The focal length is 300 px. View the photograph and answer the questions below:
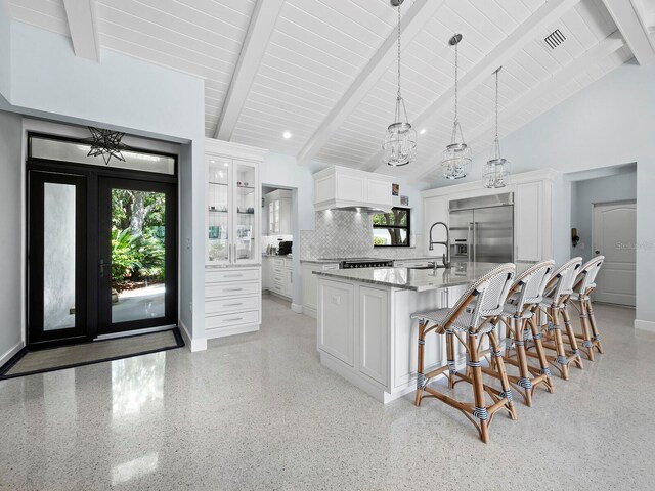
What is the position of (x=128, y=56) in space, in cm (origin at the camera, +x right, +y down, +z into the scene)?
(-191, -181, 286)

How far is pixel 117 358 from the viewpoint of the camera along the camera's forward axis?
3.02 metres

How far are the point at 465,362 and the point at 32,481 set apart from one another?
301 centimetres

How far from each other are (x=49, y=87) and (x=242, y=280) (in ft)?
8.41

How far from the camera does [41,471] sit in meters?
1.55

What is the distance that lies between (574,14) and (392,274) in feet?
13.3

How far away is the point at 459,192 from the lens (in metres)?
6.07

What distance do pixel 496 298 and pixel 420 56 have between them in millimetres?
3102

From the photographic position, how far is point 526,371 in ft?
7.12

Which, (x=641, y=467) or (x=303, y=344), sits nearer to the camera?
(x=641, y=467)

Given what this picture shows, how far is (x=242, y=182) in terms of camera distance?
398 cm

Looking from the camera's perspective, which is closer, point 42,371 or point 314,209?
point 42,371

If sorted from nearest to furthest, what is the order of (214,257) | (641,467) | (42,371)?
(641,467) < (42,371) < (214,257)

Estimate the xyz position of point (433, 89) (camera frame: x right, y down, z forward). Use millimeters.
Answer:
(1494, -2201, 4211)

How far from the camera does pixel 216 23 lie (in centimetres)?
274

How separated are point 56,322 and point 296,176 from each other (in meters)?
3.72

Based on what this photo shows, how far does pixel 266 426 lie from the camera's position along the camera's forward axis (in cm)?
193

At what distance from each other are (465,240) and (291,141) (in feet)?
12.8

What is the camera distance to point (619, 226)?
5602 mm

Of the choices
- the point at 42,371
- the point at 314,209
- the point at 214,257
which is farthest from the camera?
the point at 314,209

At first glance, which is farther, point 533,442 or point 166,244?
point 166,244

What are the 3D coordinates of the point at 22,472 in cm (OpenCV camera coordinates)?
(-158, 117, 154)

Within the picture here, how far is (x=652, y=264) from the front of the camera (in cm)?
414
